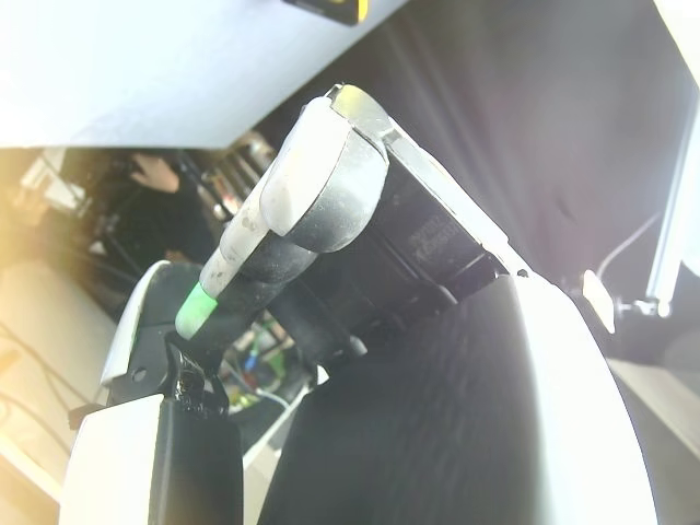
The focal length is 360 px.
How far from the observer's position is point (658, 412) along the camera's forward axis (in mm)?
832

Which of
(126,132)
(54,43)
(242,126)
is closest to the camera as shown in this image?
(54,43)

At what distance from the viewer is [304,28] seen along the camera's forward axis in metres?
0.449

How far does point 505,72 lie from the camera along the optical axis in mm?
553

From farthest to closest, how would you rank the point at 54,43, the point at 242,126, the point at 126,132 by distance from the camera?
the point at 242,126
the point at 126,132
the point at 54,43

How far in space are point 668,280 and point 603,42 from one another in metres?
0.327

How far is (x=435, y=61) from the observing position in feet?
1.974

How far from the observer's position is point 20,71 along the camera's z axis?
0.237 meters

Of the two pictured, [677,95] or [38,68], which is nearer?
[38,68]

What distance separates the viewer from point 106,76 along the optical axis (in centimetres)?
29.9

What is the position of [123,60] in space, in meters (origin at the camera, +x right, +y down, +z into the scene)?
(-0.210, -0.183, 0.295)

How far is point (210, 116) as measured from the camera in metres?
0.517

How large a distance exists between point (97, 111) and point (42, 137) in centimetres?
5.3

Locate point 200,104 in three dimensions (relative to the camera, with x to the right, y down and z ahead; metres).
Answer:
(-0.224, -0.226, 0.463)

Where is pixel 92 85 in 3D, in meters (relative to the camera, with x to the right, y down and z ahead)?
(-0.240, -0.165, 0.300)

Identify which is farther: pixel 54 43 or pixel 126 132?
pixel 126 132

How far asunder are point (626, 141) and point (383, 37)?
17.02 inches

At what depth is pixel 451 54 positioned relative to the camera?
0.586 meters

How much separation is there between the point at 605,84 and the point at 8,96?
25.33 inches

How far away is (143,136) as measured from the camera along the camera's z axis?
0.439 meters

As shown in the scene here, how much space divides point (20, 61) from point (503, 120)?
0.571m

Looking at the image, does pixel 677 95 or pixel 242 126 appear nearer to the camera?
pixel 677 95

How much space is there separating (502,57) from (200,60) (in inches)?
16.99
